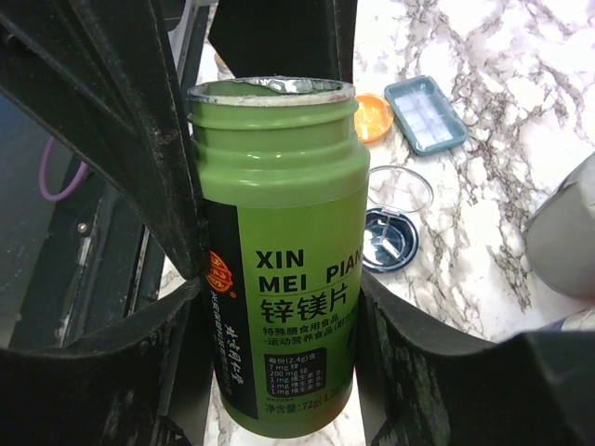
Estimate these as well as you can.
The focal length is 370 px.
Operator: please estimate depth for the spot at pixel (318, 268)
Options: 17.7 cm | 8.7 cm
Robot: 8.7 cm
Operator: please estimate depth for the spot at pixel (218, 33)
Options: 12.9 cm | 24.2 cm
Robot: 12.9 cm
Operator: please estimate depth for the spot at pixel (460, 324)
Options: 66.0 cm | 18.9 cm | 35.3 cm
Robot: 35.3 cm
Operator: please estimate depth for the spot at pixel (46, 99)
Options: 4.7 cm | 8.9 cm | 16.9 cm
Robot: 8.9 cm
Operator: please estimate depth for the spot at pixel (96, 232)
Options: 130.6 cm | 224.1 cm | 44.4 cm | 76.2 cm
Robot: 44.4 cm
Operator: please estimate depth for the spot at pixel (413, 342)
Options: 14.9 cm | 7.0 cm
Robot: 7.0 cm
